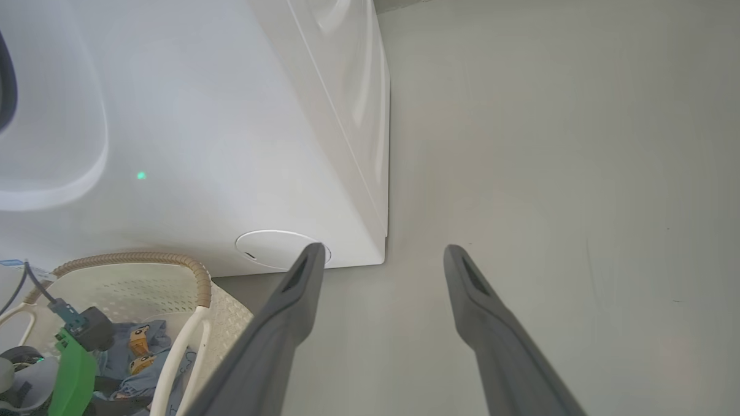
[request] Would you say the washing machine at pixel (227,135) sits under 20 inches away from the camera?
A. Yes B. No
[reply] A
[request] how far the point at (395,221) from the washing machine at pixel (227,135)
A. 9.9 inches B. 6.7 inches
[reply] A
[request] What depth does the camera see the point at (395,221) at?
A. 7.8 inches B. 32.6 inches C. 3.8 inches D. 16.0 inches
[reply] D
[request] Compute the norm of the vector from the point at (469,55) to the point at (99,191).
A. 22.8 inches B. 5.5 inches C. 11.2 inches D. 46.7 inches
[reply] A
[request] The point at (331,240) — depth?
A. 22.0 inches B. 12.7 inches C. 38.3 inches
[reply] B
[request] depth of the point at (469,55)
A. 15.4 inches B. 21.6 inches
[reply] B
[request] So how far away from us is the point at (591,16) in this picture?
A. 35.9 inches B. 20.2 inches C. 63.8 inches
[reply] B
